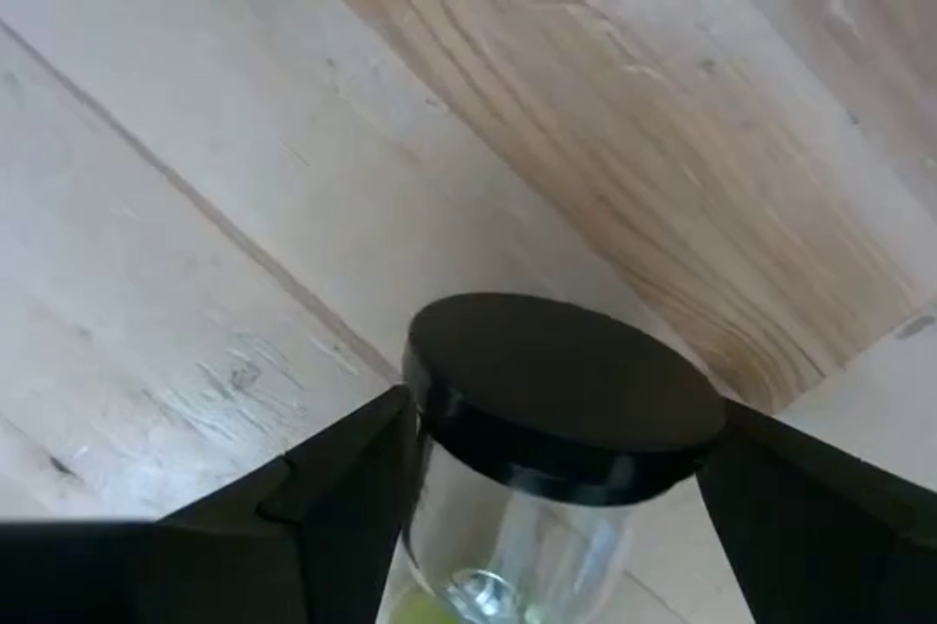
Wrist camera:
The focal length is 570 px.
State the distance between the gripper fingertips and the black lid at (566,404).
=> 3.0 centimeters
